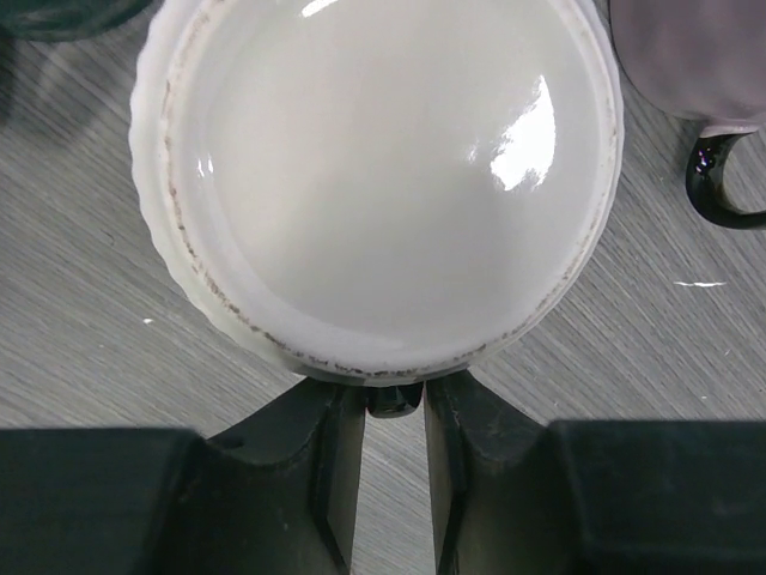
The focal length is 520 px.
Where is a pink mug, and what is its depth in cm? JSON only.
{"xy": [745, 65], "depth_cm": 13.4}
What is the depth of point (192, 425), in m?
0.197
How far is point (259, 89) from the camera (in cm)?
9.2
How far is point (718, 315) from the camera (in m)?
0.227
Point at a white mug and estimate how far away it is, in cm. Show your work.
Location: (377, 138)
Edge pixels: (139, 192), (613, 192)
Size in the image = 613 - 139 = 474 px
Physical size: about 9.7 cm
Distance = focal length * physical size / size in the image = 520 * 9.7 / 474 = 10.6 cm
